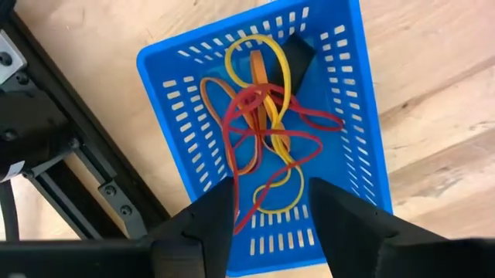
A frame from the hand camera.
### Left/right offset of the blue basket @ (309, 161) with respect to the end effector? Reply in plain English.
3.6 centimetres to the right, approximately.

### depth of the blue basket @ (309, 161)
Reply in plain English.
That's 19.4 centimetres.

